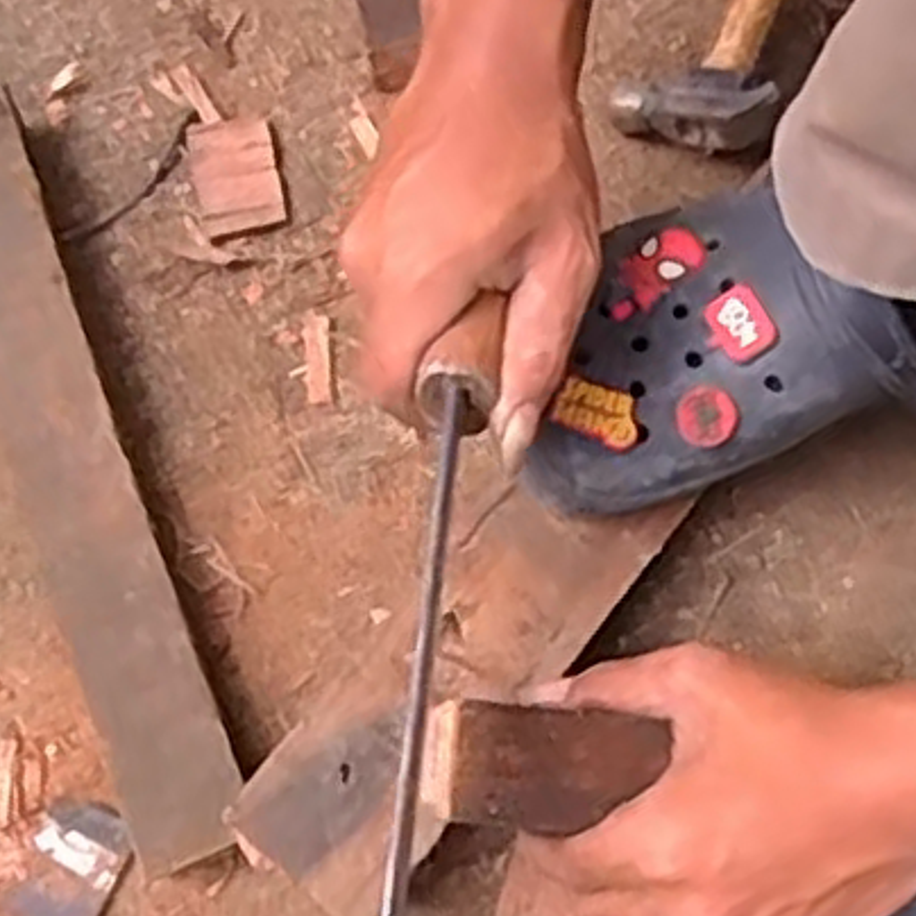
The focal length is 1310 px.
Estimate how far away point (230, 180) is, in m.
0.600
